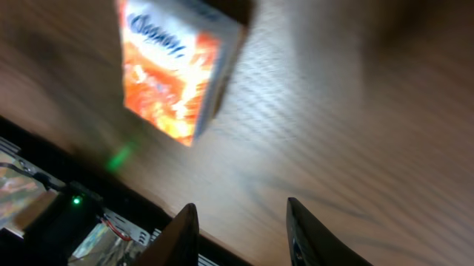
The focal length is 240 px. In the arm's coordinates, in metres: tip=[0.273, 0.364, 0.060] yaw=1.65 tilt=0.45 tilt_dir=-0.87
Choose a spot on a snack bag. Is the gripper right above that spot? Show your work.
Snack bag: at (180, 37)
Spot straight below the gripper: (278, 121)
Gap right in the image ≈ -0.041 m
Gap up in the image ≈ 0.053 m
Image right, in the arm's axes = (cos(yaw), sin(yaw)) = (cos(1.65), sin(1.65)) = (-0.079, 0.997)
Image up, in the arm's axes = (-sin(yaw), cos(yaw)) = (-0.997, -0.079)
Move = gap right × image right + gap up × image up = -0.041 × (-0.079, 0.997) + 0.053 × (-0.997, -0.079) = (-0.050, -0.045) m
Target = tip + move = (0.273, 0.364) + (-0.050, -0.045) = (0.223, 0.319) m
Length of the move = √((-0.050)² + (-0.045)²) = 0.067 m
Lined up (within 0.02 m)? 0.067 ≥ 0.02, so no
